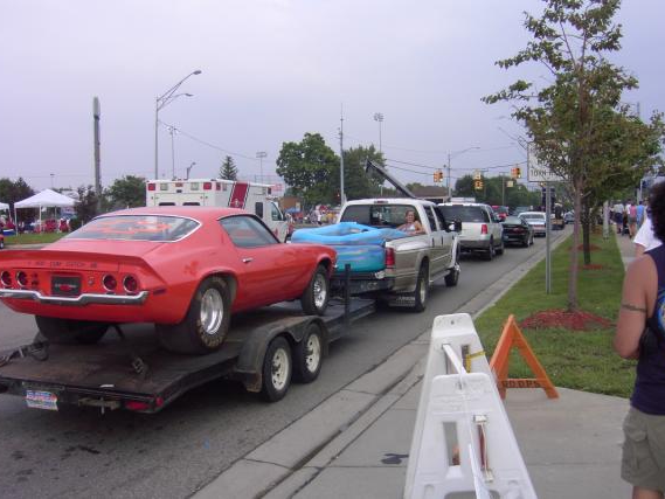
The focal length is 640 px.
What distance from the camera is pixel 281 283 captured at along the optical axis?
6999 millimetres

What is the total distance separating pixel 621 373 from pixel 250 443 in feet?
12.2

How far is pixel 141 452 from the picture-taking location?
5022mm

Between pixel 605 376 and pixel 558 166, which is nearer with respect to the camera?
pixel 605 376

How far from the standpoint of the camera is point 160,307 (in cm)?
499

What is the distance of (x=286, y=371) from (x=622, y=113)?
20.6 ft

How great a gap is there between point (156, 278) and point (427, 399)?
244 centimetres

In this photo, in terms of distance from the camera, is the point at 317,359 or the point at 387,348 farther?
the point at 387,348

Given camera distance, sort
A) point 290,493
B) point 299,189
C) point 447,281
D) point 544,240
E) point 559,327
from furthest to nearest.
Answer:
point 299,189, point 544,240, point 447,281, point 559,327, point 290,493

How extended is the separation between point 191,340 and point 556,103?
19.4 ft

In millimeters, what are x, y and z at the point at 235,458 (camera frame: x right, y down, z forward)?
(-734, 1581, 4859)

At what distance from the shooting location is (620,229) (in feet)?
113

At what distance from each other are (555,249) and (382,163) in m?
56.1

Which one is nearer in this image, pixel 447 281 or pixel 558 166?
pixel 558 166

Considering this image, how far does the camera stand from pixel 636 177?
1057 cm

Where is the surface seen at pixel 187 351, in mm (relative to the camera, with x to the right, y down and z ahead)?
(-1219, 855, 5398)

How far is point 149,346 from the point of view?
229 inches

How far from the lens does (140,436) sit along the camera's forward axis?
212 inches

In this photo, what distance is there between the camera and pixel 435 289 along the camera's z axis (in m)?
14.6

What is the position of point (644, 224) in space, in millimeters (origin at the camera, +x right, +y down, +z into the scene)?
(2858, -225, 5957)

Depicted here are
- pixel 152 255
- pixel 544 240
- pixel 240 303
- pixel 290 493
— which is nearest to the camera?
pixel 290 493

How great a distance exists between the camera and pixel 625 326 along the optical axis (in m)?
2.81

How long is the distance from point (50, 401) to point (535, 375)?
4185 mm
